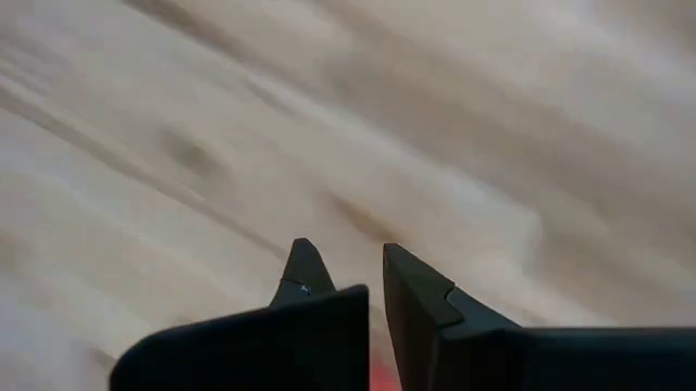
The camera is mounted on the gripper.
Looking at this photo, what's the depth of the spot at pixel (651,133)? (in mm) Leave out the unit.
176
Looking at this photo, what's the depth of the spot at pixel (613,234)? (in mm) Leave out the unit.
185
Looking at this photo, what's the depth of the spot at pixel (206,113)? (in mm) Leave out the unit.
207
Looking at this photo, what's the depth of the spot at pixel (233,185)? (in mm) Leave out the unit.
210
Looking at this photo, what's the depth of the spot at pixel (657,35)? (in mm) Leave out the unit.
171
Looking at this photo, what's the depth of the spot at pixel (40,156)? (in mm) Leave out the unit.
227
